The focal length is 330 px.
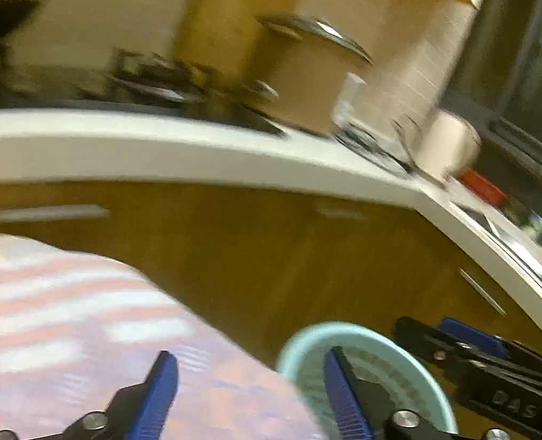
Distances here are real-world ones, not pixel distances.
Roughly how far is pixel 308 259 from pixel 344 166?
0.21m

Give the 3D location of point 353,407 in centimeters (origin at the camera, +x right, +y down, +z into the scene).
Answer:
(2.5, 5.3, 8.1)

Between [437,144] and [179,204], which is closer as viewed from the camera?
[179,204]

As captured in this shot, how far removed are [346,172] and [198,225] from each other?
26.1cm

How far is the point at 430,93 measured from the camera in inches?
46.47

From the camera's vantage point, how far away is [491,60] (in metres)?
1.13

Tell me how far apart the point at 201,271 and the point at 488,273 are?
1.907ft

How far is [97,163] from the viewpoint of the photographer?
302mm

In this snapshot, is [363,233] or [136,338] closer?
[136,338]

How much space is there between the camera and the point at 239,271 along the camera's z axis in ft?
1.84

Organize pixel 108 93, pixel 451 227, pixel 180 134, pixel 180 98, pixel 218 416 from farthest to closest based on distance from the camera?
1. pixel 451 227
2. pixel 180 98
3. pixel 108 93
4. pixel 180 134
5. pixel 218 416

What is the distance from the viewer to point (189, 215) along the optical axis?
16.95 inches

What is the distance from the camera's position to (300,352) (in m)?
0.37

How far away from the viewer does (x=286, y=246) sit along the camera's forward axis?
589 millimetres

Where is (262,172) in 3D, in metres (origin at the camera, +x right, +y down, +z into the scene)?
(-0.010, -0.064, 0.443)

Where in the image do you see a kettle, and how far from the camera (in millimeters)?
(448, 143), 902 millimeters

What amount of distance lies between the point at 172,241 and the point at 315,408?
1.191ft

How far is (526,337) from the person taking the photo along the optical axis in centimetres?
50.1
